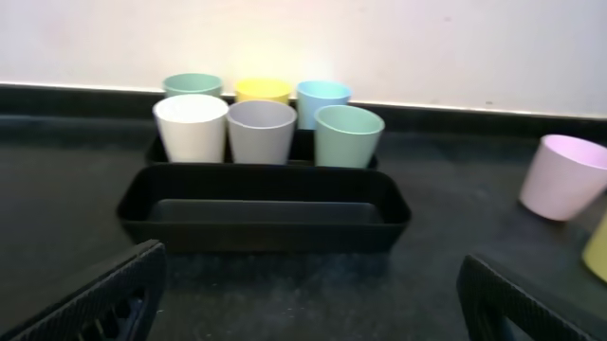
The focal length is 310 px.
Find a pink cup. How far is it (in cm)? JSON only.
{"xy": [565, 181], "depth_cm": 35.2}
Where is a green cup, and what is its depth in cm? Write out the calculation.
Position in the image: (338, 134)
Endpoints: (315, 136), (378, 136)
Span in the image = 378 − 315 = 63 px
True span ≈ 7.0 cm
Depth = focal length × true span / span in the image = 310 × 7.0 / 63 = 34.4 cm
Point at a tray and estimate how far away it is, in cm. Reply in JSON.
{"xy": [220, 207], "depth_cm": 33.1}
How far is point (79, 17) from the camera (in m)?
0.410
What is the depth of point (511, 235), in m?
0.337
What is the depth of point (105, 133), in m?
0.446
